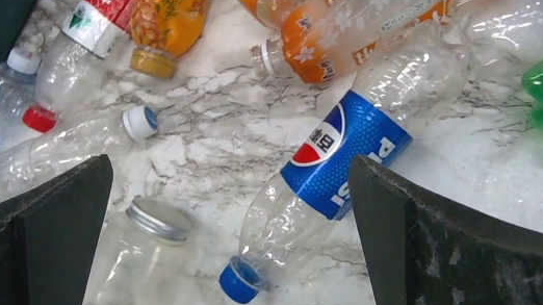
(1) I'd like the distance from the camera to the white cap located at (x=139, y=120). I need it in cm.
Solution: approximately 37.6 cm
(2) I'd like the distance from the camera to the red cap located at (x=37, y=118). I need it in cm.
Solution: approximately 41.8 cm
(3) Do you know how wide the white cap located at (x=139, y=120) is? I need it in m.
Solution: approximately 0.029 m
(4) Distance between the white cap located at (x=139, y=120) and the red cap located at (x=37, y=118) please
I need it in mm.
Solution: approximately 124 mm
